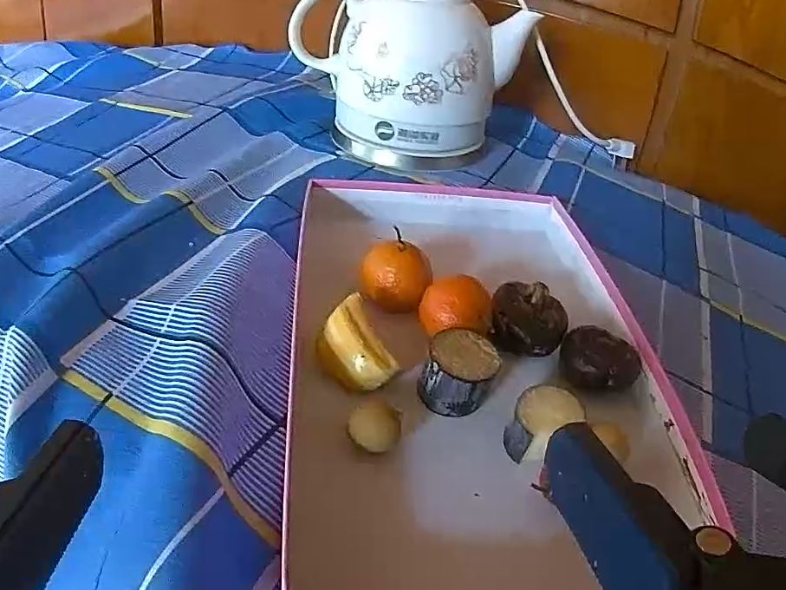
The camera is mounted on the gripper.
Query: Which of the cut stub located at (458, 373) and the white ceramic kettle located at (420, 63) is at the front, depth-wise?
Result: The cut stub
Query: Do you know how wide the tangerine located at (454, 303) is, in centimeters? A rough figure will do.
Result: 3 cm
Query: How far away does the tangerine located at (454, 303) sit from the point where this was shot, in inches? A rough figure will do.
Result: 10 in
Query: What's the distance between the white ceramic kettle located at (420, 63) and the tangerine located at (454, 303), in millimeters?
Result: 237 mm
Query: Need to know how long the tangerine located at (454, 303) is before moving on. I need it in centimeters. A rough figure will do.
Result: 4 cm
